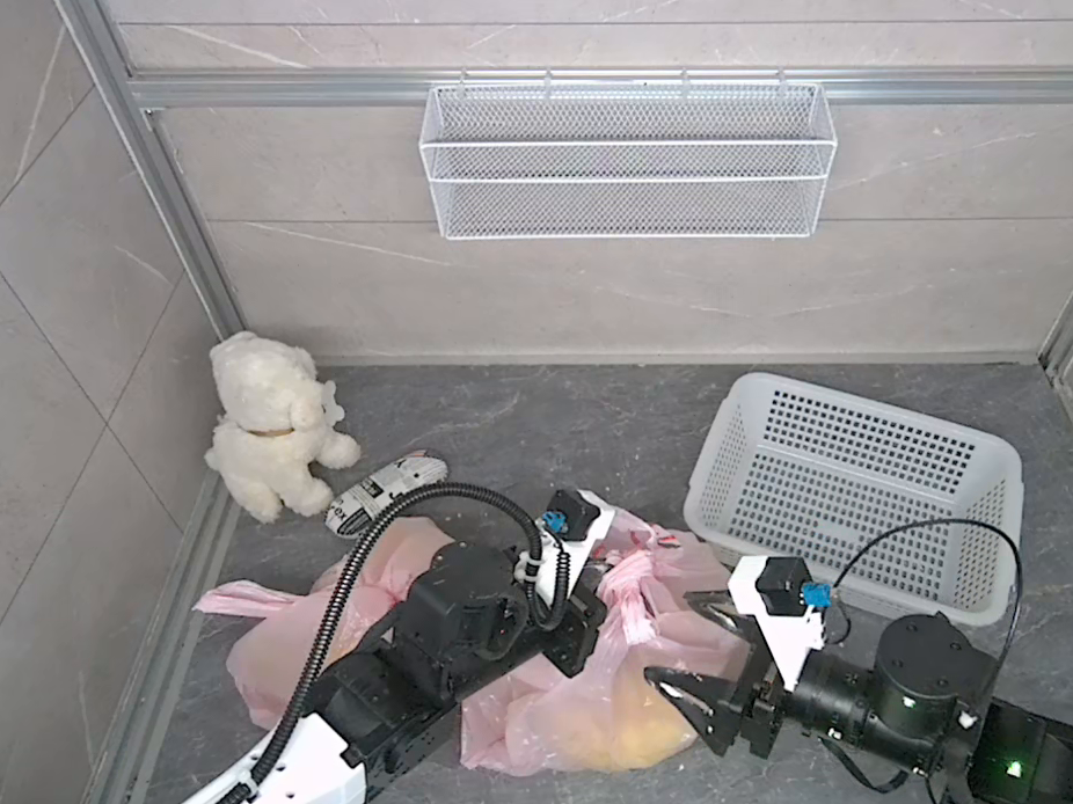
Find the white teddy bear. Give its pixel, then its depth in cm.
(274, 441), 99.7 cm
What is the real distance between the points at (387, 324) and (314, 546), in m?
0.353
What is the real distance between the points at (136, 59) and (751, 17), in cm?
67.1
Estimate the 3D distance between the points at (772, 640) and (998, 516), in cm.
52.2
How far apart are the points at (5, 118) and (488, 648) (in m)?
0.682
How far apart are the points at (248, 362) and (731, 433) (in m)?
0.569
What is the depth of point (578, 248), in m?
1.122
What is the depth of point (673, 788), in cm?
85.4
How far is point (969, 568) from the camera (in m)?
0.969
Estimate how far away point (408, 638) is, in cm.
57.3
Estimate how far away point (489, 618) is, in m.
0.576
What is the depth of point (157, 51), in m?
0.920
